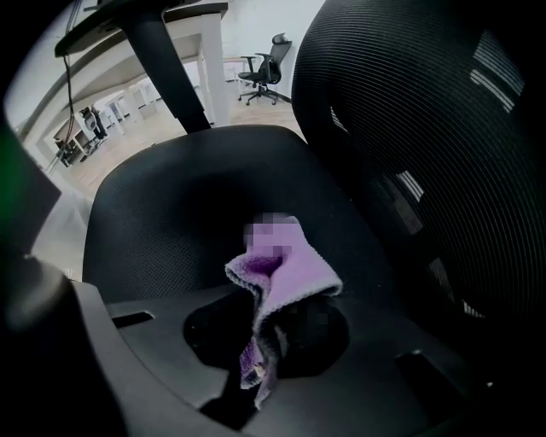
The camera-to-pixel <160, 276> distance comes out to nine centimetres.
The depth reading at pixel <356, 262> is twelve centimetres.
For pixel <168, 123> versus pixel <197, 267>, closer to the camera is pixel <197, 267>.
